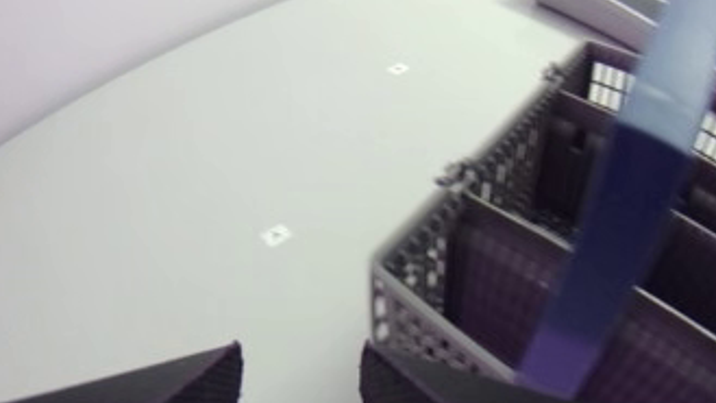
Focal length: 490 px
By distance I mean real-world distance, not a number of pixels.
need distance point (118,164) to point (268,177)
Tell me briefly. That's roughly 0.160m.
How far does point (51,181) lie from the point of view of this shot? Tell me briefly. It's roughly 0.425m from the lens.
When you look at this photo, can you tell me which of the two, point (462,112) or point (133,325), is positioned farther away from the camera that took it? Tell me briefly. Point (462,112) is farther.
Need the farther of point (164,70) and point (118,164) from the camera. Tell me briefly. Point (164,70) is further.
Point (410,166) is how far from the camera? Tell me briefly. Roughly 0.382m.
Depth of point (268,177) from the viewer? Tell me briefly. 0.389m or so.
